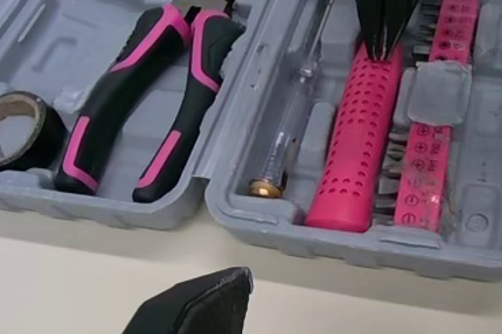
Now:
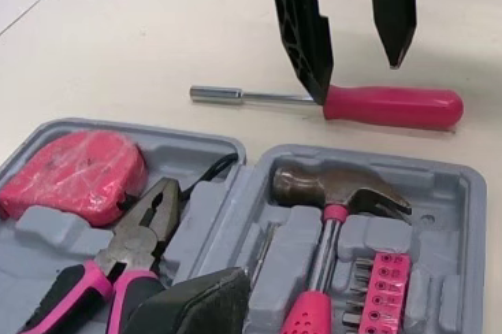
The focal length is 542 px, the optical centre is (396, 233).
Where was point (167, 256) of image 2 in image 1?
[239, 1]
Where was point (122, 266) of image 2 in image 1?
[197, 9]
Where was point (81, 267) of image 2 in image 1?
[159, 9]
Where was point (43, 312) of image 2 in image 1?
[130, 48]
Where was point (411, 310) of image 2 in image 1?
[480, 40]
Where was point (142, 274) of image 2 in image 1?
[217, 13]
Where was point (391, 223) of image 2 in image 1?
out of view
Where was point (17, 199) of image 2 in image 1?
out of view
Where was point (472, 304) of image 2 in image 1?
out of view
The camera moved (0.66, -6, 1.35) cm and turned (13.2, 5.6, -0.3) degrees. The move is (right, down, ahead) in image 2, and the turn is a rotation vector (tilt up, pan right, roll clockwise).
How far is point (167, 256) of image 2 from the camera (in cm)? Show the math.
In image 1: (239, 1)
Lens distortion: small
Corrected for the turn = (239, 1) rotated by (-13.2, -5.6, 0.3) degrees = (193, 132)
Shift in y = 132 − 256 = -124 px
Pixels from centre = 132 − 233 = -101 px
Depth = (focal length × move down − pixels from centre × move ahead) ÷ shift = (542 × (-6) − (-101) × 1.35) ÷ (-124) = (-3252 − (-136.35)) ÷ (-124) = -3115.65 ÷ (-124) = 25.1 cm
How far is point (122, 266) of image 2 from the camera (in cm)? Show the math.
In image 1: (197, 9)
Lens distortion: small
Corrected for the turn = (197, 9) rotated by (-13.2, -5.6, 0.3) degrees = (151, 138)
Shift in y = 138 − 266 = -128 px
Pixels from centre = 138 − 233 = -95 px
Depth = (focal length × move down − pixels from centre × move ahead) ÷ shift = (542 × (-6) − (-95) × 1.35) ÷ (-128) = (-3252 − (-128.25)) ÷ (-128) = -3123.75 ÷ (-128) = 24.4 cm
